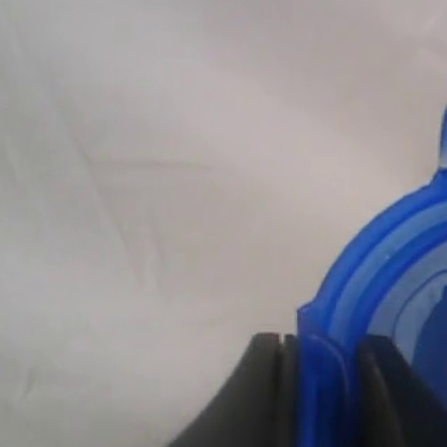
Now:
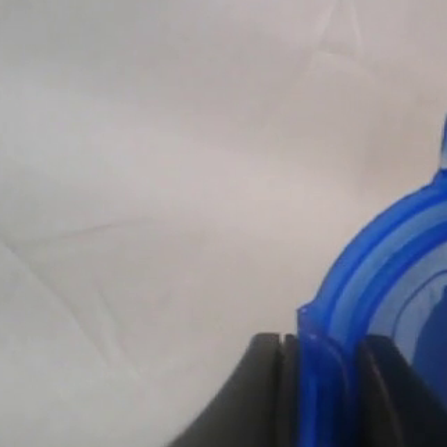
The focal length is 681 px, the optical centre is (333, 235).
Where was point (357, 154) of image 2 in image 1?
[430, 154]
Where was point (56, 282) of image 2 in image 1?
[115, 202]
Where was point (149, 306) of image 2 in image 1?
[196, 248]
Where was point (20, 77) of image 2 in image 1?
out of view
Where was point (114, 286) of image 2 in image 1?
[168, 220]
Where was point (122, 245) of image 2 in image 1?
[187, 182]
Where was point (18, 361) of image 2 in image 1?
[60, 269]
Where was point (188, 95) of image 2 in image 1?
[286, 53]
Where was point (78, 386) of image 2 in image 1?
[109, 308]
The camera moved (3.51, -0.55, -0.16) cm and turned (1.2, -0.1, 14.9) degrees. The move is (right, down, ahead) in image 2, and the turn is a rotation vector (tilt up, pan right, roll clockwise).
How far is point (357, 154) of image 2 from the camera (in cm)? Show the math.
Match in image 1: (430, 154)
Lens distortion: small
Corrected for the turn = (430, 154) rotated by (-1.2, 0.1, -14.9) degrees = (409, 146)
Disparity in x = 409 - 357 = 52 px
Pixels from centre = 409 - 333 = 76 px
Depth = (focal length · move right - pixels from centre · move ahead) / disparity = (681 · 3.51 - 76 · (-0.16)) / 52 = (2390.31 - (-12.16)) / 52 = 2402.47 / 52 = 46.2 cm
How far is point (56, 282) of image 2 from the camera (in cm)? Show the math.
Match in image 1: (115, 202)
Lens distortion: small
Corrected for the turn = (115, 202) rotated by (-1.2, 0.1, -14.9) degrees = (117, 273)
Disparity in x = 117 - 56 = 61 px
Pixels from centre = 117 - 333 = -216 px
Depth = (focal length · move right - pixels from centre · move ahead) / disparity = (681 · 3.51 - (-216) · (-0.16)) / 61 = (2390.31 - 34.56) / 61 = 2355.75 / 61 = 38.6 cm
